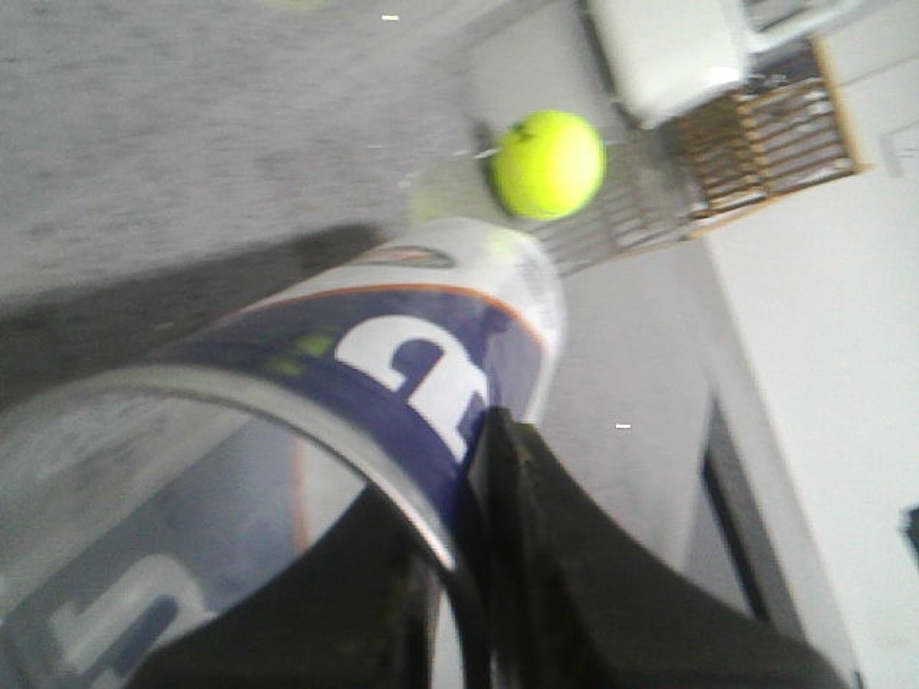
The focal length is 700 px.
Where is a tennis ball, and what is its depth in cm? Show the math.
Position in the image: (550, 158)
Opposite edges: (548, 111), (548, 218)
Apparent size = 218 - 111 = 107 px
Real size ≈ 6.4 cm
Distance = focal length · real size / apparent size = 700 · 6.4 / 107 = 41.9 cm
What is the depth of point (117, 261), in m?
0.18
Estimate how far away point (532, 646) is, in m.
0.08
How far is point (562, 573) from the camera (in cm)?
7.1
